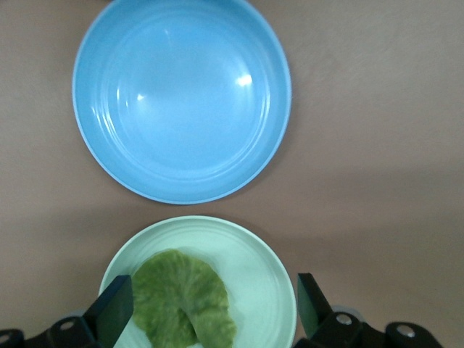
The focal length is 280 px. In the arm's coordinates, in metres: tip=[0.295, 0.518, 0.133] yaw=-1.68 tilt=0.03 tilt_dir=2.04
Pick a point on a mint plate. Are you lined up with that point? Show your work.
Mint plate: pixel (254, 268)
Going straight down, the gripper lands at: (225, 219)
Error right in the picture ≈ 0.029 m
Error up in the picture ≈ -0.054 m
Picture right, in the arm's axes = (cos(yaw), sin(yaw)) = (cos(-1.68), sin(-1.68)) = (-0.109, -0.994)
Picture up, in the arm's axes = (-sin(yaw), cos(yaw)) = (0.994, -0.109)
Move = error right × picture right + error up × picture up = 0.029 × (-0.109, -0.994) + (-0.054) × (0.994, -0.109) = (-0.057, -0.023) m
New position = tip + move = (0.295, 0.518) + (-0.057, -0.023) = (0.238, 0.495) m
Distance to move = √((-0.057)² + (-0.023)²) = 0.061 m
Lined up (within 0.02 m)? 0.061 ≥ 0.02, so no
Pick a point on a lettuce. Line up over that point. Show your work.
Lettuce: pixel (181, 297)
Going straight down, the gripper lands at: (225, 219)
Error right in the picture ≈ -0.046 m
Error up in the picture ≈ -0.082 m
Picture right, in the arm's axes = (cos(yaw), sin(yaw)) = (cos(-1.68), sin(-1.68)) = (-0.109, -0.994)
Picture up, in the arm's axes = (-sin(yaw), cos(yaw)) = (0.994, -0.109)
Move = error right × picture right + error up × picture up = -0.046 × (-0.109, -0.994) + (-0.082) × (0.994, -0.109) = (-0.076, 0.055) m
New position = tip + move = (0.295, 0.518) + (-0.076, 0.055) = (0.219, 0.573) m
Distance to move = √((-0.076)² + 0.055²) = 0.094 m
Lined up already (within 0.02 m)? 0.094 ≥ 0.02, so no
